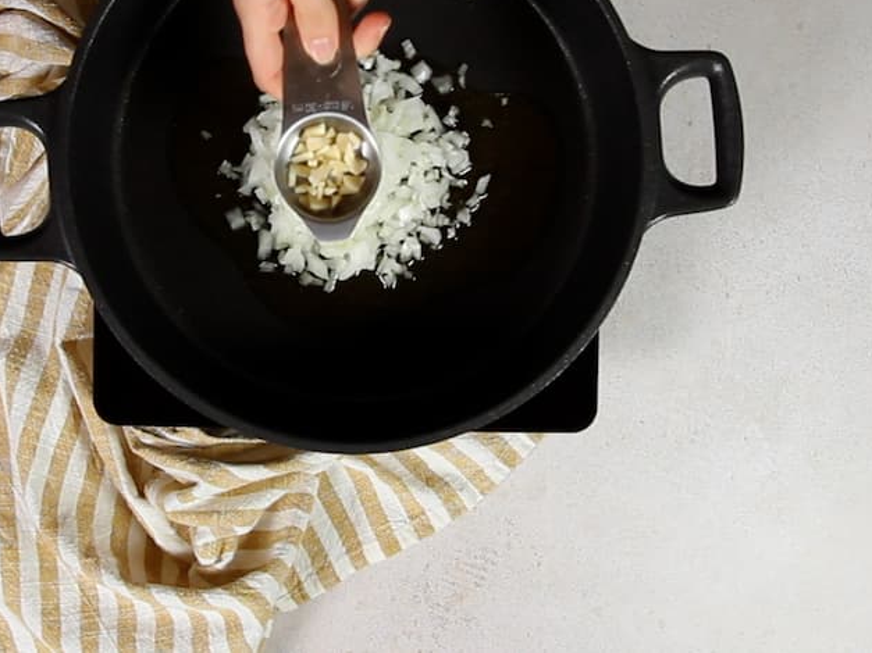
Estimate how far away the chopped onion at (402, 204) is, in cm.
85.1
